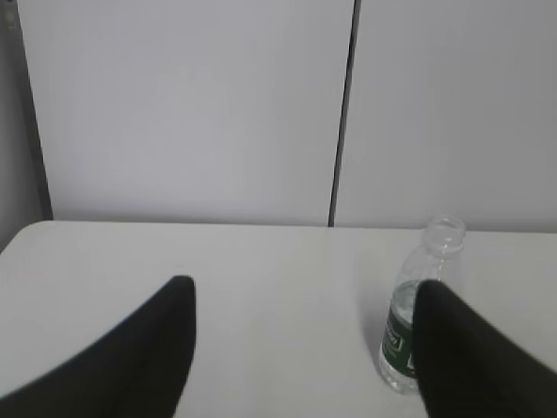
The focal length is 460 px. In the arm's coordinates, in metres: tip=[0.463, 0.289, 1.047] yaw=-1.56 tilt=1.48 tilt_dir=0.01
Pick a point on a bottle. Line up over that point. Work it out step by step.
Bottle: at (399, 329)
Spot straight below the gripper: below the picture
Error right in the picture ≈ 0.087 m
Error up in the picture ≈ 0.203 m
Picture right, in the arm's axes = (cos(yaw), sin(yaw)) = (cos(-1.56), sin(-1.56)) = (0.011, -1.000)
Picture up, in the arm's axes = (-sin(yaw), cos(yaw)) = (1.000, 0.011)
Move = error right × picture right + error up × picture up = 0.087 × (0.011, -1.000) + 0.203 × (1.000, 0.011) = (0.204, -0.085) m
Target = tip + move = (0.463, 0.289) + (0.204, -0.085) = (0.667, 0.204) m
Distance to move = √(0.204² + (-0.085)²) = 0.221 m
Lined up already (within 0.02 m)? 0.221 ≥ 0.02, so no
